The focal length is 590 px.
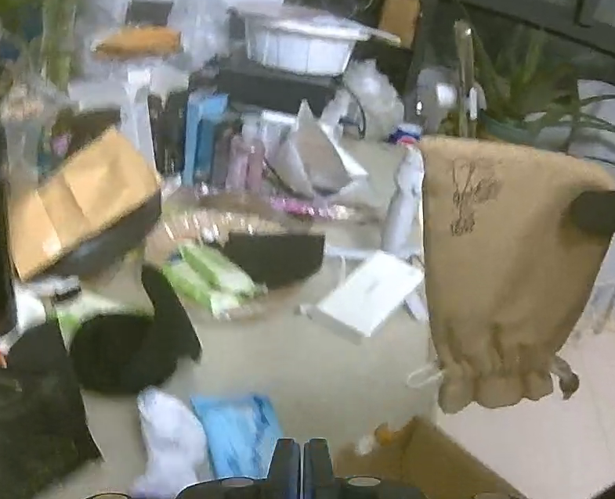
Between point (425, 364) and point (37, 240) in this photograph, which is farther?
point (425, 364)

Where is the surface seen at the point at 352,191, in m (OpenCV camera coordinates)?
(0.073, -0.096, 0.952)

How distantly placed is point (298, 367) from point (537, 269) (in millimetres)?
430

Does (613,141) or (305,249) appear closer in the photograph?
(305,249)

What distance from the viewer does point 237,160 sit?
961 mm

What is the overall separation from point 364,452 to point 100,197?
1.571 ft

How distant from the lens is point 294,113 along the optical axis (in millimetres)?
1060

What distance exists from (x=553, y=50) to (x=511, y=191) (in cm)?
215.4

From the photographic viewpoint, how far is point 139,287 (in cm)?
72.6

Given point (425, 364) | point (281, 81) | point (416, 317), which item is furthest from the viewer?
point (281, 81)

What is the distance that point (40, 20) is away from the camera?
851 mm

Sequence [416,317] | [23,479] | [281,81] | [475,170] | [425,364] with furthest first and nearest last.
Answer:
[281,81], [416,317], [425,364], [23,479], [475,170]

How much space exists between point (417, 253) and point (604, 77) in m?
1.707

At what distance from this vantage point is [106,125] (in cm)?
84.8

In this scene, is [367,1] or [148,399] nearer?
[148,399]

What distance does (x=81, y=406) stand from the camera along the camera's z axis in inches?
19.27

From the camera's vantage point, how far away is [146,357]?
0.506 metres

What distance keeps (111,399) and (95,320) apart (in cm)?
8.8

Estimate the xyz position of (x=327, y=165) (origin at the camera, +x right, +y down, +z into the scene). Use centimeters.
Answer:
(3.2, -13.8, 94.8)

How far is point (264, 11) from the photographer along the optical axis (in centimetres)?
106.8

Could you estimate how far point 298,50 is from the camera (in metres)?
1.045

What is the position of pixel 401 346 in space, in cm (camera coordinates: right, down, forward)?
(11.8, 12.1, 71.4)

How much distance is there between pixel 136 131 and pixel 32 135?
0.559ft
